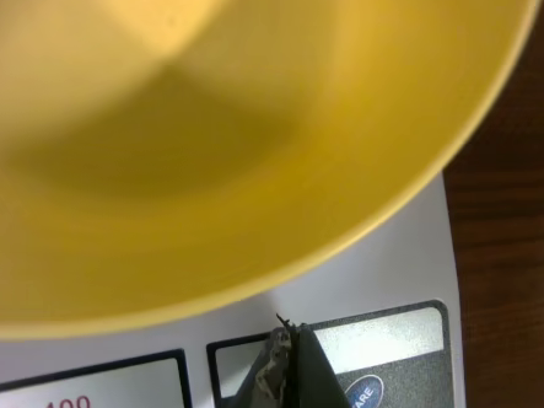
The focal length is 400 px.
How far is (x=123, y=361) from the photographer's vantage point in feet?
0.326

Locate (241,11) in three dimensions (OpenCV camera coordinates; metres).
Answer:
(-0.007, -0.043, 0.091)

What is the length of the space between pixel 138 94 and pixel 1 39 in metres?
0.028

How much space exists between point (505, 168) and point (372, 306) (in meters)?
0.080

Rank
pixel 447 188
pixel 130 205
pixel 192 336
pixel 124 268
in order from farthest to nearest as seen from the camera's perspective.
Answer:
pixel 447 188 > pixel 192 336 > pixel 130 205 > pixel 124 268

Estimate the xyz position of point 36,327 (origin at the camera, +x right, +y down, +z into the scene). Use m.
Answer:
(-0.023, 0.012, 0.040)

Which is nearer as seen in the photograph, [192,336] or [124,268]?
[124,268]

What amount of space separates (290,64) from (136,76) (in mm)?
34

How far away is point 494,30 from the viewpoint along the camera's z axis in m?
0.051

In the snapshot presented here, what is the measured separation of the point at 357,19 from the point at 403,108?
0.034 m

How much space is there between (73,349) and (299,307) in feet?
0.182

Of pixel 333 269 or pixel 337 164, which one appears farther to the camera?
pixel 333 269

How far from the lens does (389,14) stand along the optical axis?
0.245ft

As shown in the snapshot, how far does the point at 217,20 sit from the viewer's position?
0.091 meters

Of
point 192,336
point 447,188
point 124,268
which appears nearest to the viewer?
point 124,268

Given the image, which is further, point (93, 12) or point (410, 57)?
point (93, 12)

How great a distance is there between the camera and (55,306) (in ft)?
0.146

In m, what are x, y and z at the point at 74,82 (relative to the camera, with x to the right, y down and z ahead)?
(-0.042, -0.026, 0.088)

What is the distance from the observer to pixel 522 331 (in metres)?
0.139

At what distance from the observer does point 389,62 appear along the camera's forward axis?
71mm

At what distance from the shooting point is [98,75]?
89 millimetres

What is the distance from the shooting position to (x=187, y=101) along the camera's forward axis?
0.091 m
